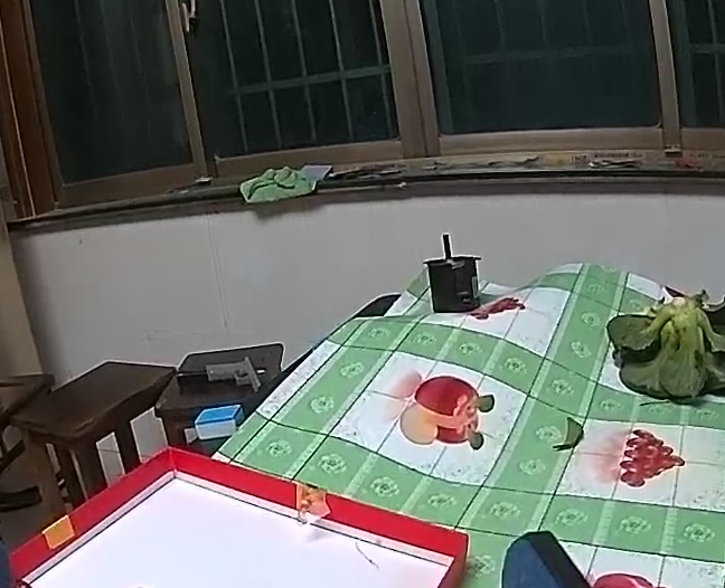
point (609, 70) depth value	1.526 metres
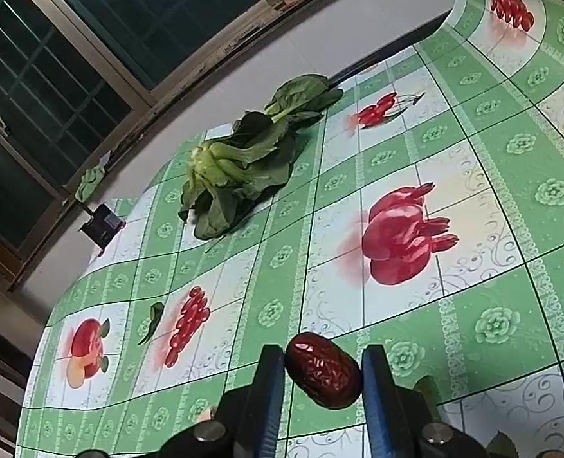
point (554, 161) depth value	0.191 metres
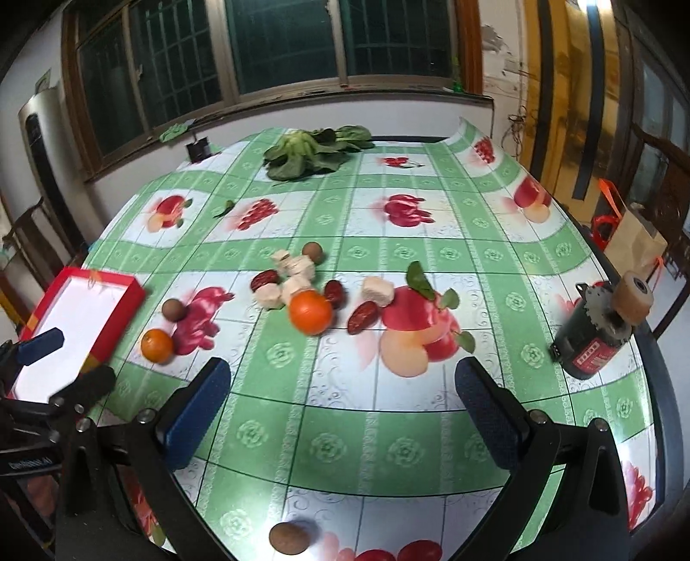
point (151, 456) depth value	0.043 metres
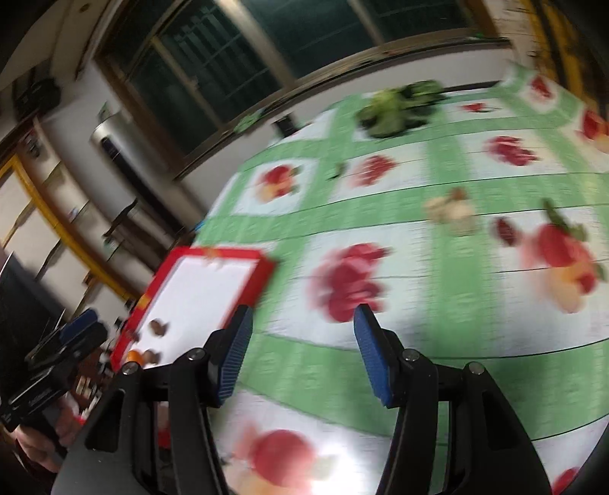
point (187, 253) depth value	0.398 metres
